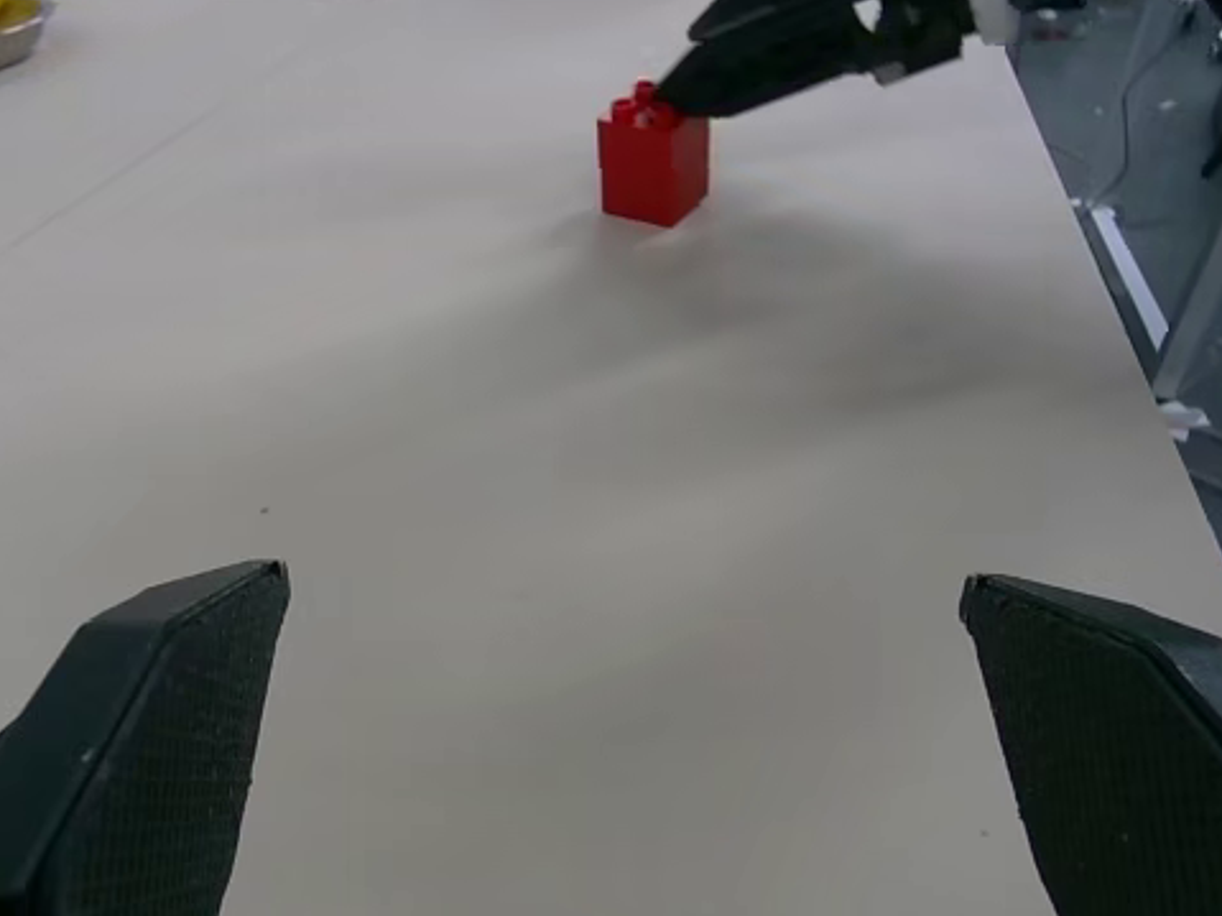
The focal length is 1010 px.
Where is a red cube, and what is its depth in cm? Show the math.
Pixel: (656, 159)
Endpoints: (654, 85), (654, 225)
Apparent span = 225 − 85 = 140 px
Real span ≈ 5.1 cm
Depth = focal length × real span / apparent span = 1010 × 5.1 / 140 = 36.8 cm
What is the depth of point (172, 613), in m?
0.078
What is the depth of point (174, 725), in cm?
7.3
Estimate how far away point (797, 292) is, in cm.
34.7
